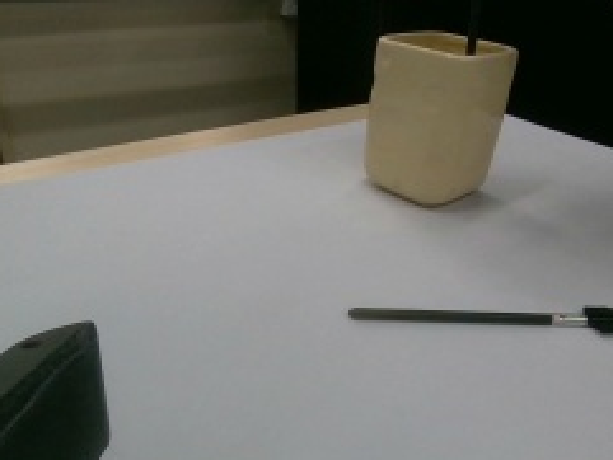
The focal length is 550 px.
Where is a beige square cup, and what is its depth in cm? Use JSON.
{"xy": [438, 95], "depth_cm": 37.1}
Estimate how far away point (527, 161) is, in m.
0.529
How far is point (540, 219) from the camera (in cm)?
42.0
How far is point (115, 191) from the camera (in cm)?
40.8
